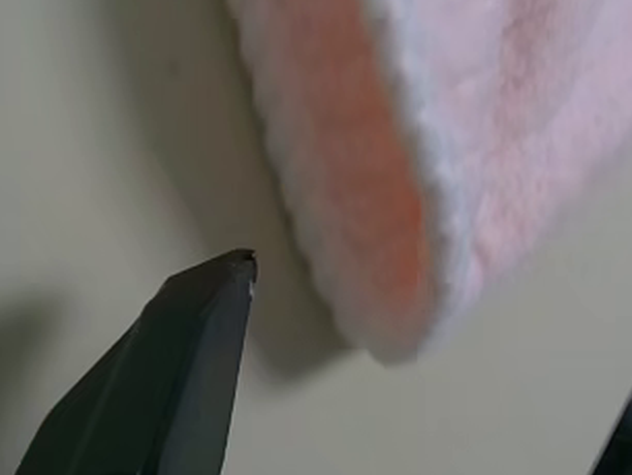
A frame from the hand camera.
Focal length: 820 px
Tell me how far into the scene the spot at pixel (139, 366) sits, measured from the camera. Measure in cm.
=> Approx. 8.9 centimeters
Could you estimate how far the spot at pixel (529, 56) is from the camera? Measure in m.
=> Approx. 0.206 meters
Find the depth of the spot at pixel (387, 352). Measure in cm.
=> Approx. 17.4 centimeters
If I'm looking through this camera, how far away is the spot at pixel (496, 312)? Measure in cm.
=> Approx. 21.8 centimeters
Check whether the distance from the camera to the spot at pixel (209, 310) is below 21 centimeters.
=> Yes
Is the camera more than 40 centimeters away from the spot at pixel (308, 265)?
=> No
